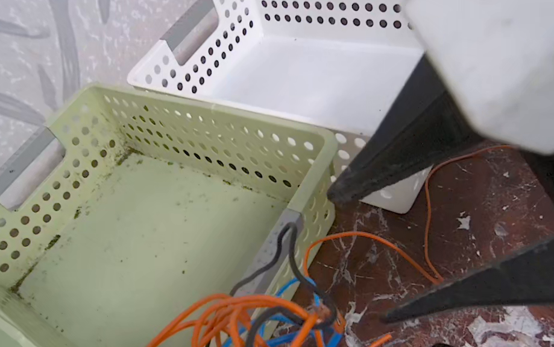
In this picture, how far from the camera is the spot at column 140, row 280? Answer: about 34.2 cm
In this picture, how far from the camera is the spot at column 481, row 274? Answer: about 13.2 cm
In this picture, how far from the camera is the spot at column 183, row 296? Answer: about 32.0 cm
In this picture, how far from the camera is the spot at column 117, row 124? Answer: about 44.6 cm
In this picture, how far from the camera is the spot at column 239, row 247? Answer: about 33.9 cm
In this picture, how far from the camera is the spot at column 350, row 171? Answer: about 17.1 cm
